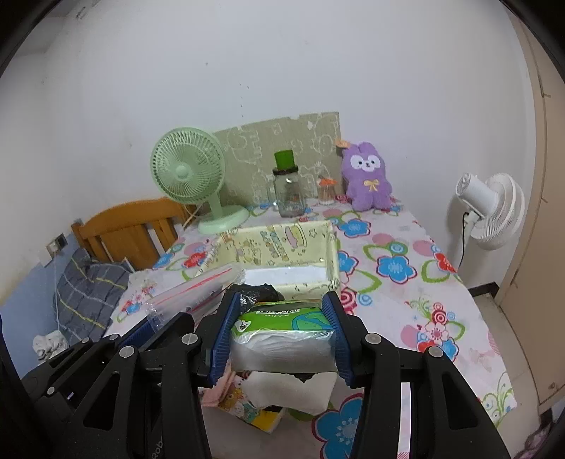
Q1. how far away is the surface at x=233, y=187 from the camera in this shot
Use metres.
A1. 0.741 metres

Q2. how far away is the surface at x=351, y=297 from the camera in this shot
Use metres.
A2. 0.330 metres

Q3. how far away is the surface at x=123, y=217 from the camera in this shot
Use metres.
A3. 0.810 metres

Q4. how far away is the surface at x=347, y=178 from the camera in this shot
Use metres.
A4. 0.596 metres

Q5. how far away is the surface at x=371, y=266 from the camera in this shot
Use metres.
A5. 0.384 metres

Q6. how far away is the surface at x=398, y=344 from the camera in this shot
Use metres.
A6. 0.238 metres

